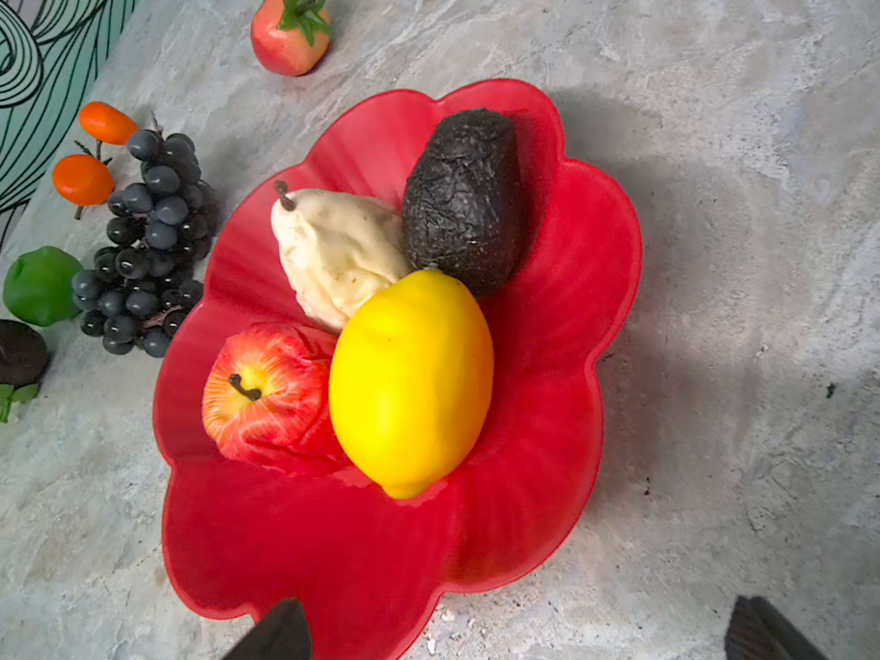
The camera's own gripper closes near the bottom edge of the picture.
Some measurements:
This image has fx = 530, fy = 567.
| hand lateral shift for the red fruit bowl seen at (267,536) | left 112 mm |
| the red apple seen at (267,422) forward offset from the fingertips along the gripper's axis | 121 mm |
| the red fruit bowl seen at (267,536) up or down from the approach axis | down |
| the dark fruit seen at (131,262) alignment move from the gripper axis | left 253 mm; down 32 mm |
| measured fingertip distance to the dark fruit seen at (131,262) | 368 mm |
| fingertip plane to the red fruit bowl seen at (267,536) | 112 mm |
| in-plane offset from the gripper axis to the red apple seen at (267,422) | left 104 mm; down 46 mm |
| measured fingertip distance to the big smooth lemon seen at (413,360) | 124 mm |
